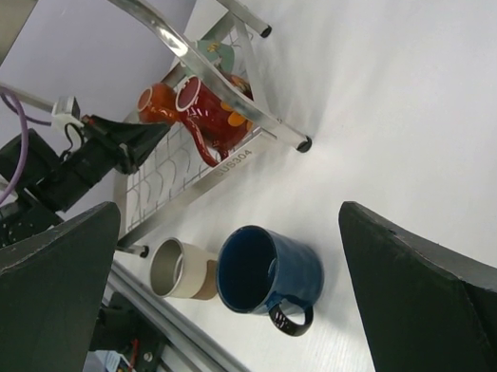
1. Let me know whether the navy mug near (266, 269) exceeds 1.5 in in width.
Yes
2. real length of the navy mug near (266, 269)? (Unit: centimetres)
It measures roughly 11.5 cm.
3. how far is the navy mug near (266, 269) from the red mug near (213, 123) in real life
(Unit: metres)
Around 0.198 m, point to point.
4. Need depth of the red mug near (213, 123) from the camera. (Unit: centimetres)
Depth: 49.6 cm.
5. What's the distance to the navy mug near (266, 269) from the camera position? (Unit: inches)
Its depth is about 17.9 in.
